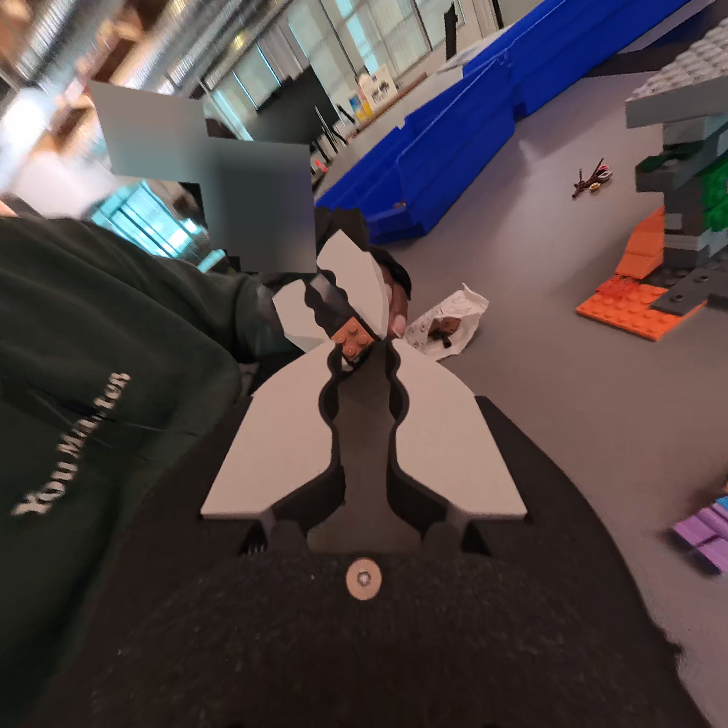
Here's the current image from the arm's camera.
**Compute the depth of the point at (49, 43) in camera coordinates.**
Roughly 99.8in

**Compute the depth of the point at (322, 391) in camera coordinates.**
Roughly 3.8in

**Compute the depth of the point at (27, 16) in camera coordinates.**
Roughly 102.3in

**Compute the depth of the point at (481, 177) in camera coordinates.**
Roughly 17.9in

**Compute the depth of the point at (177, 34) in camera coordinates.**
Roughly 148.3in

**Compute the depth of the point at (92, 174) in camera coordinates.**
Roughly 166.3in

